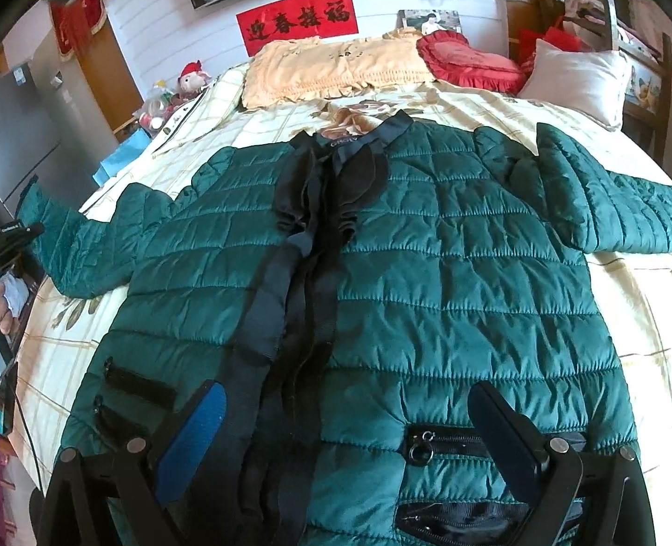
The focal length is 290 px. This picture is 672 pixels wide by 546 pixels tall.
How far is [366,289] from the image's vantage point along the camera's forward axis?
19.4 centimetres

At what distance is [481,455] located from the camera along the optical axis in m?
0.112

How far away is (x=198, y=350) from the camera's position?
0.616ft

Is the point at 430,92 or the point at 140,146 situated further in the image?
the point at 140,146

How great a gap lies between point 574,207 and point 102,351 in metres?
0.471

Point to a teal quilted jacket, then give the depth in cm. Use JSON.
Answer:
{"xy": [433, 269], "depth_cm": 19.8}

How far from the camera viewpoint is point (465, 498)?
100 mm

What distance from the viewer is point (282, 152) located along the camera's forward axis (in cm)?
36.8

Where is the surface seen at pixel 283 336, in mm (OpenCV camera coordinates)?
(-35, 42, 187)

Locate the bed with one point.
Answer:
(642, 307)

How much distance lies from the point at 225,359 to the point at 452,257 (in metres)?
0.178

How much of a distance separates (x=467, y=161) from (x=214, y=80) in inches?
47.07

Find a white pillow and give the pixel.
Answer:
[577, 81]

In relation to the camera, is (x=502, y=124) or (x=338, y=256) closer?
(x=338, y=256)

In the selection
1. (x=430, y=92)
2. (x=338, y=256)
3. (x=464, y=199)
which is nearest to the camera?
(x=338, y=256)

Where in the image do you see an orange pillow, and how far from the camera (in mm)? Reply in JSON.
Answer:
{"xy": [331, 69], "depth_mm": 814}

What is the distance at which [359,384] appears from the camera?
150 mm

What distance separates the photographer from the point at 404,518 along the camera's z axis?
0.100 m

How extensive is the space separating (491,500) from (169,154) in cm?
95.6

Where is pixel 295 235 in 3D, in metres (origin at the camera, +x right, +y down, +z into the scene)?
(-0.032, -0.030, 0.228)

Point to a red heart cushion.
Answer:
(470, 63)

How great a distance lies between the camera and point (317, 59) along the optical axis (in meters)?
0.832
